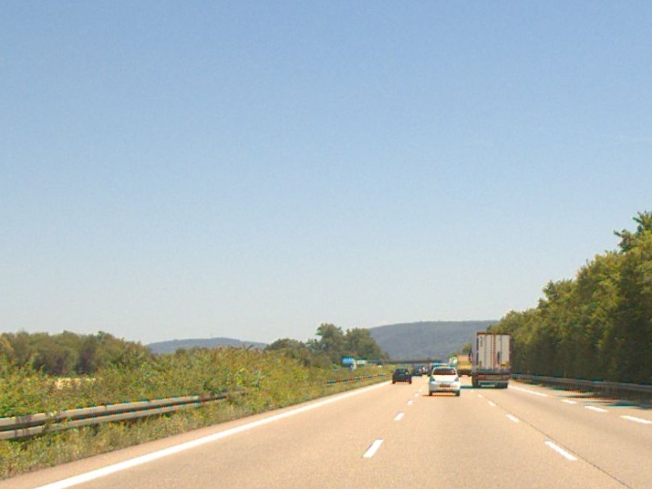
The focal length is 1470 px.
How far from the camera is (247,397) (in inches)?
1915

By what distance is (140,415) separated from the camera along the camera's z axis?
31.7 metres

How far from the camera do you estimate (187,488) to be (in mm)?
18875

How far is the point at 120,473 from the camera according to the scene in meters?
21.2

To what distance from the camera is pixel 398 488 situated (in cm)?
1871

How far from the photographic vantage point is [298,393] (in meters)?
60.7

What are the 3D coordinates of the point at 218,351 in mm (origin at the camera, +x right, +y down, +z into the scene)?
(-3578, 3431, 49641)

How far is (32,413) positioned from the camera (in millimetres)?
23305

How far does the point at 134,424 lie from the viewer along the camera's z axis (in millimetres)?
30865

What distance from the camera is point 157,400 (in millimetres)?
33977
